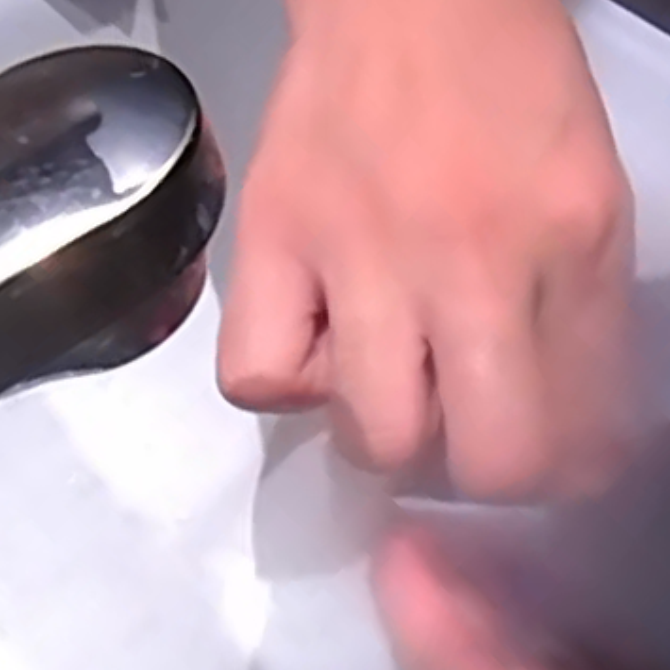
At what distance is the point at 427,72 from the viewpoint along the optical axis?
223 mm

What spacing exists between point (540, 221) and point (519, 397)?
35 mm

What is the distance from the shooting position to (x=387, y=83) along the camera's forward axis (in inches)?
8.86

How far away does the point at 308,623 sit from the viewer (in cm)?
37.9

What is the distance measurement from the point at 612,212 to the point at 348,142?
0.057m

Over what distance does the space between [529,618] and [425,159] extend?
9.4 cm

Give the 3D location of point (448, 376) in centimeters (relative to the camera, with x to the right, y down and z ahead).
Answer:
(2.2, 0.8, 20.0)

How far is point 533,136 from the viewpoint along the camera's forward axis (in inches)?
8.15

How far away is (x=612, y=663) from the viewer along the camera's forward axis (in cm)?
19.1

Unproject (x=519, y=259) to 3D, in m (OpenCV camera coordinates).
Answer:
(0.036, -0.015, 0.201)

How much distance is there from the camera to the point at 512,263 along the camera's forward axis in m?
0.201

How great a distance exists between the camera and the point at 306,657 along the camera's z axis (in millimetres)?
373

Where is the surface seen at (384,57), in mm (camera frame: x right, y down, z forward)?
(11, -59, 227)

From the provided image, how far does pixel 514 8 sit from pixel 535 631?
0.425 feet

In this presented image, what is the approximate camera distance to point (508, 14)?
223 mm

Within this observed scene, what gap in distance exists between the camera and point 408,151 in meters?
0.215

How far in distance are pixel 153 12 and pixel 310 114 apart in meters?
0.273

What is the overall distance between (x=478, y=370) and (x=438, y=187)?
0.038 meters
